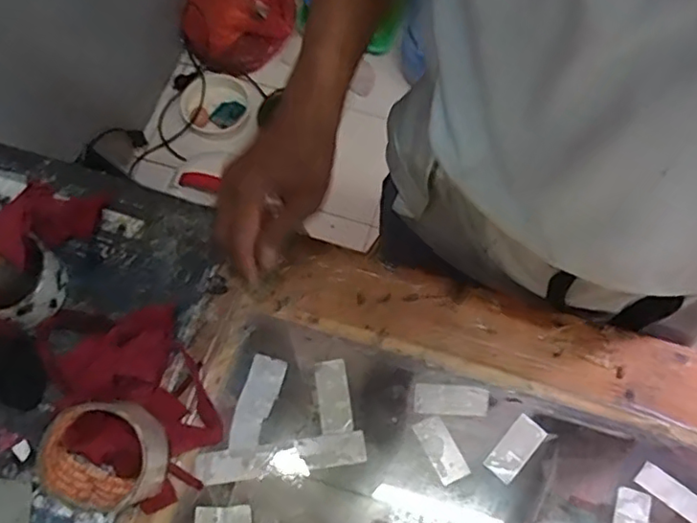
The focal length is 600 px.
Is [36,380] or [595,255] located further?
[36,380]

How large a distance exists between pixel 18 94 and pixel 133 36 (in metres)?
0.370

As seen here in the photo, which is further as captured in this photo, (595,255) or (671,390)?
(671,390)

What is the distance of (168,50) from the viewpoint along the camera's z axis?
5.822 ft

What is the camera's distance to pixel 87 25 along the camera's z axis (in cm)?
151.5

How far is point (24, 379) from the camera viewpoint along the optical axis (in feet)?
1.625

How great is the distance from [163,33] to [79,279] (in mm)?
1384

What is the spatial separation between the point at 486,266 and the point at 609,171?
23.7 centimetres

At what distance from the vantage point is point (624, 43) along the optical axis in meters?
0.270

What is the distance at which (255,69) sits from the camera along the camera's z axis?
157.1cm

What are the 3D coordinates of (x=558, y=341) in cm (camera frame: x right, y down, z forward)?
(18.4, 7.1, 53.0)

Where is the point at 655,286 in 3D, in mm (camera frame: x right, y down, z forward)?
(201, 18, 401)

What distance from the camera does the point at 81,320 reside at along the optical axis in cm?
52.1

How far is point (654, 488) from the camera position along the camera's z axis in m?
0.488

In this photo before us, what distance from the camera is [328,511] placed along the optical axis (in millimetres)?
470

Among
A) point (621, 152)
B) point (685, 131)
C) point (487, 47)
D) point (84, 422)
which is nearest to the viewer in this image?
point (685, 131)

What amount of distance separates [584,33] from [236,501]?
0.403 m

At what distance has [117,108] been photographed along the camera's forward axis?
1.638m

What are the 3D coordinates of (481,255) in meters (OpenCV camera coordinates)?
(0.120, -0.004, 0.553)

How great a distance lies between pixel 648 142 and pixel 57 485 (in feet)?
1.471

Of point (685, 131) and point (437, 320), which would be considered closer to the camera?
point (685, 131)

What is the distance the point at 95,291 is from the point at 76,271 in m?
0.031

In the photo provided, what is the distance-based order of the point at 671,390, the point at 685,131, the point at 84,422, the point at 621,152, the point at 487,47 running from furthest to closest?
the point at 671,390 > the point at 84,422 > the point at 487,47 > the point at 621,152 > the point at 685,131
